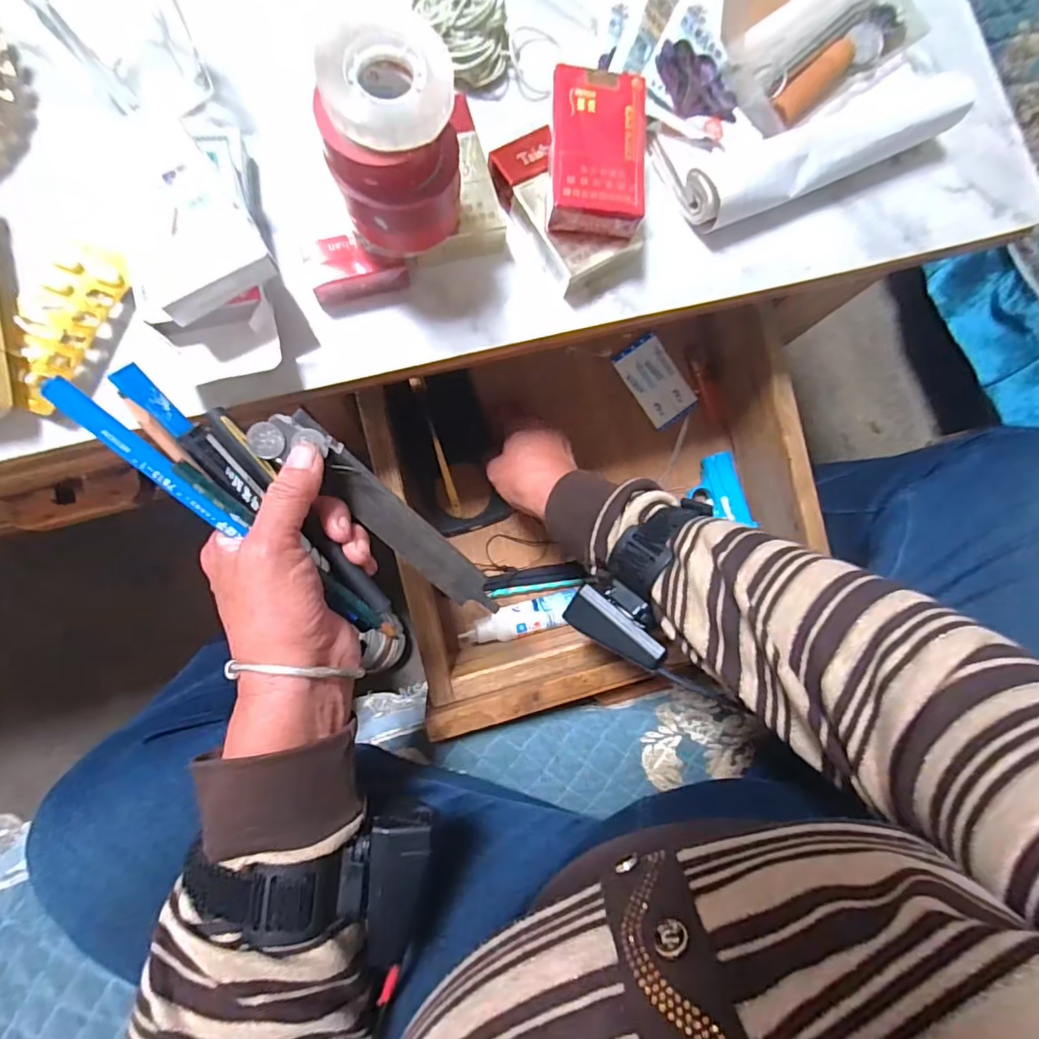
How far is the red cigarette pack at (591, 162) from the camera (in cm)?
30.5
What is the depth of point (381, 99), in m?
0.228
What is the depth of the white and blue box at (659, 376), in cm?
54.3
